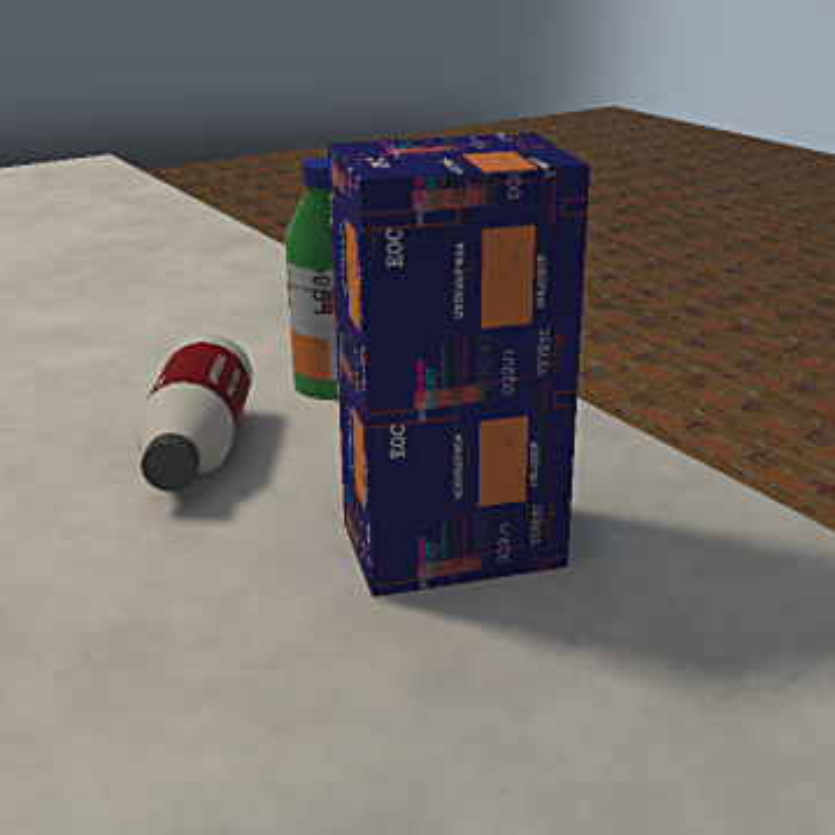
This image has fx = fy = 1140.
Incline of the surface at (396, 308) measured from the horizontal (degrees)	90°
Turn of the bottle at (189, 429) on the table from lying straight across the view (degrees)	89°
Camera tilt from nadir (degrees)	65°
